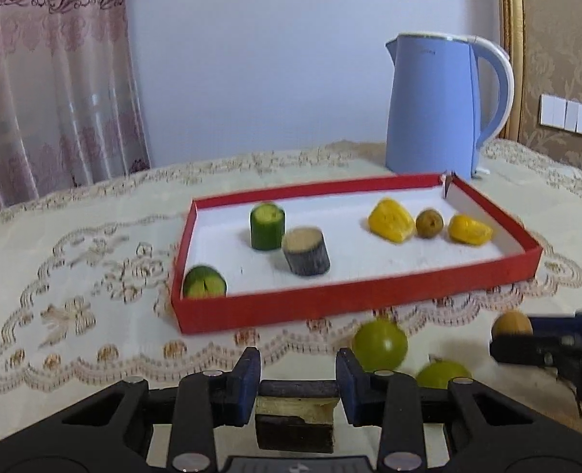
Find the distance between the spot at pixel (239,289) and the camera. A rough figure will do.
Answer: 30 cm
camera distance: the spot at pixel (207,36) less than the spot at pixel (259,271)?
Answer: No
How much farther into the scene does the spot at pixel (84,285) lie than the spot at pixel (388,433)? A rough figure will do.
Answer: 25 cm
